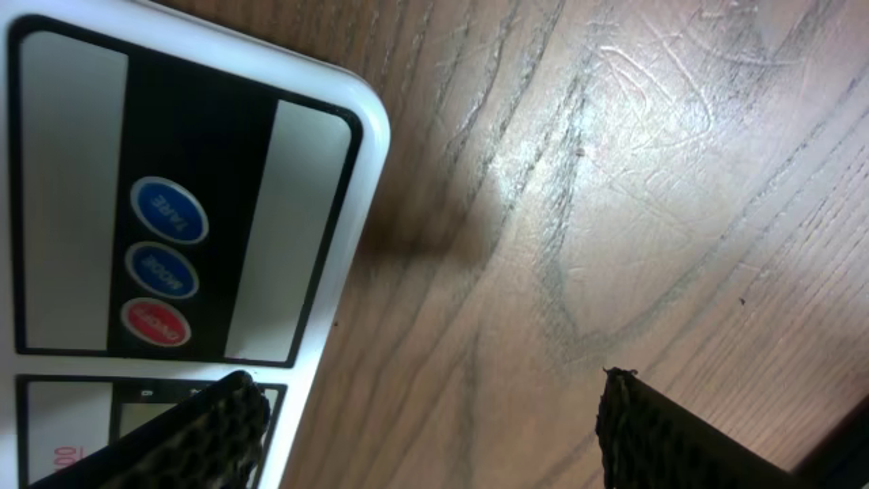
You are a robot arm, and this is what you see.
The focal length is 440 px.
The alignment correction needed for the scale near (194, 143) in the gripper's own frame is 4 centimeters left and 5 centimeters up.
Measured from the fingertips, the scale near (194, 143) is 7 centimeters away.
